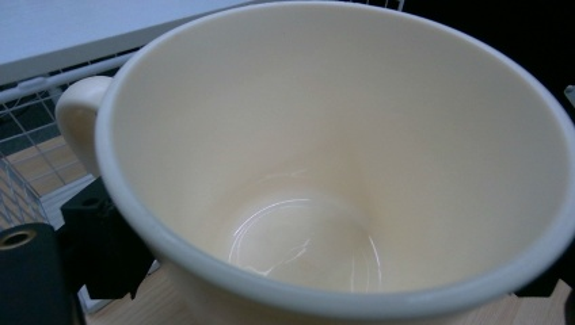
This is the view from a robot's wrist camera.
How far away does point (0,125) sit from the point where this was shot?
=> 134.0 centimeters
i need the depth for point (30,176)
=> 33.6 centimeters
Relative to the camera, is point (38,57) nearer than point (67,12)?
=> yes
